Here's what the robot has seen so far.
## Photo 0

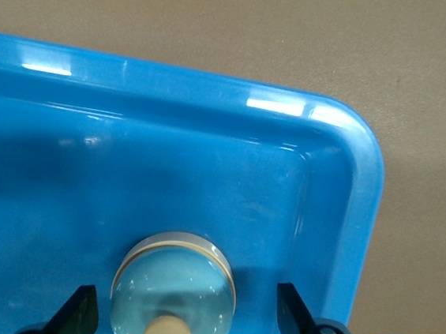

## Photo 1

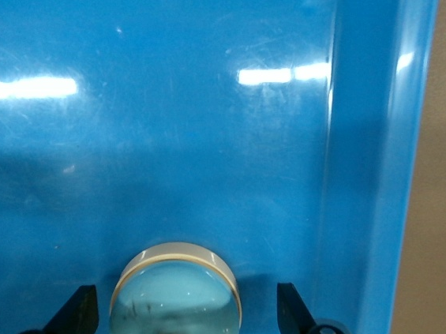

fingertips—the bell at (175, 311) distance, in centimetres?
4
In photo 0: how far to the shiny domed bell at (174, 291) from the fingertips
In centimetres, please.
3
